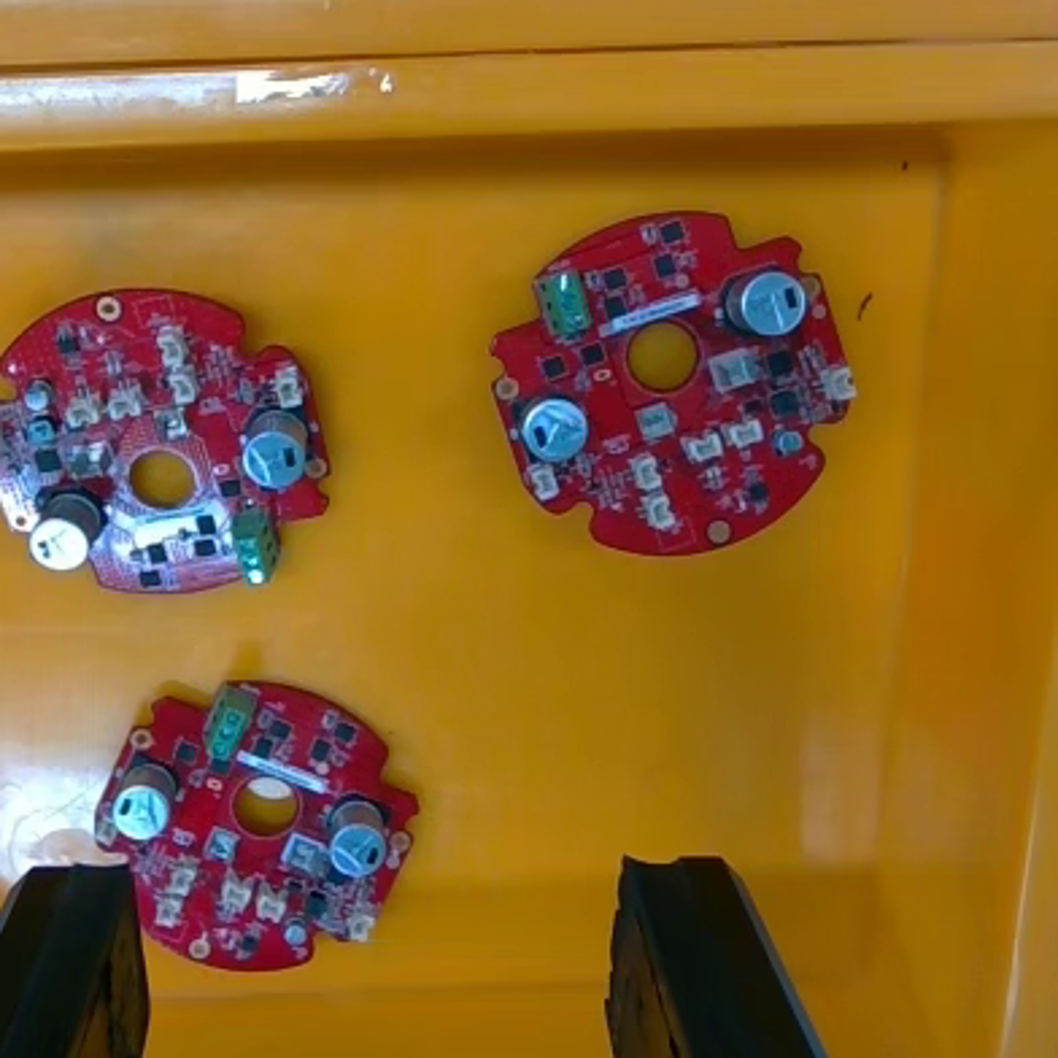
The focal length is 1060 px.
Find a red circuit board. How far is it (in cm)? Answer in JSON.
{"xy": [192, 819], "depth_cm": 31.5}
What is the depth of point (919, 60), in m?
0.209
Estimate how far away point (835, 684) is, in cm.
31.4
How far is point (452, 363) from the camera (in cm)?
28.9
